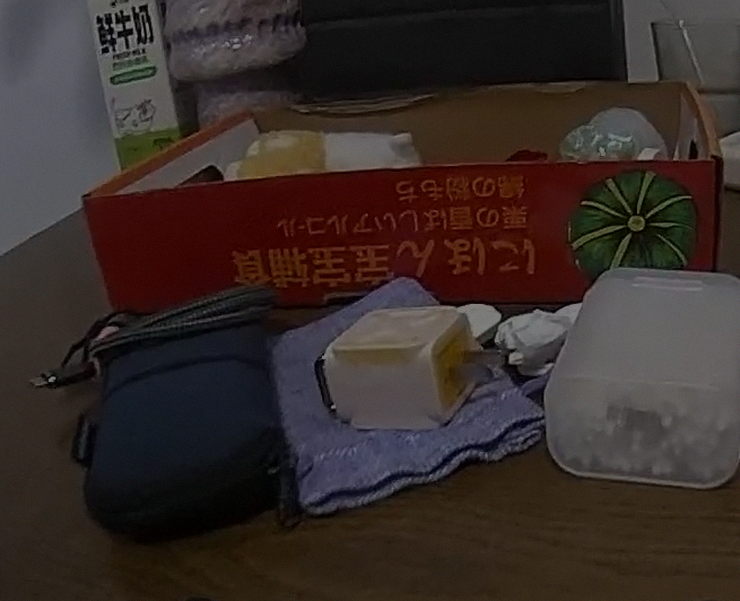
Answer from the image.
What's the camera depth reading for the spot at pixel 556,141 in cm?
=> 57.4
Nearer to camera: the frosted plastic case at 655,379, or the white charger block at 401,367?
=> frosted plastic case
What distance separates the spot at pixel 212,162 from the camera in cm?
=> 57.3
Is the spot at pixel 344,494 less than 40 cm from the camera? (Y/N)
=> Y
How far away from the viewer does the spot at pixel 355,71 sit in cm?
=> 68.5
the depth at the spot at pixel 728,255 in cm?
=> 42.1
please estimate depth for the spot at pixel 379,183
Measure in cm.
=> 38.8
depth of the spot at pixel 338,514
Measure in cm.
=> 26.8
